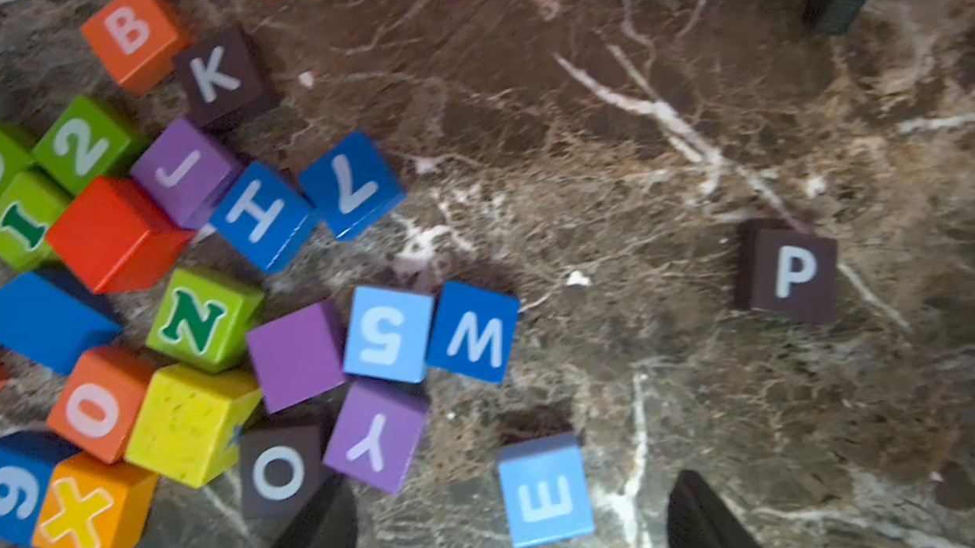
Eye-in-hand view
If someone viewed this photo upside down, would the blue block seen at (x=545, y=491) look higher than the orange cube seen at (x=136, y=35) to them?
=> Yes.
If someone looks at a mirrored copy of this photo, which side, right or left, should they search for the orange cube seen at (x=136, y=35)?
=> Right.
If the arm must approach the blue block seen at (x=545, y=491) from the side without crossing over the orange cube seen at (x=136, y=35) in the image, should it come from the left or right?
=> Right.
